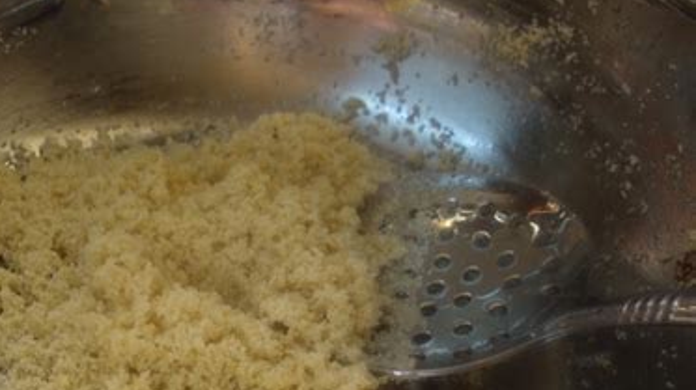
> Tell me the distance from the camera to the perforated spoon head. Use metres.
about 0.460 metres
